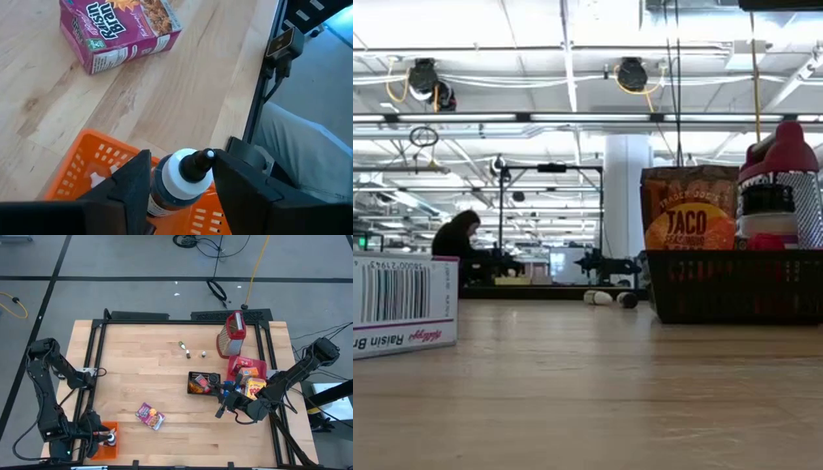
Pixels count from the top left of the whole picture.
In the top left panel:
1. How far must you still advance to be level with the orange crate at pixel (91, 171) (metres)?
0.071 m more.
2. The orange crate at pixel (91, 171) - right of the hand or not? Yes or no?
no
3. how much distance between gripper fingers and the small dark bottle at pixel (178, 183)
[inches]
That's about 0.6 in.
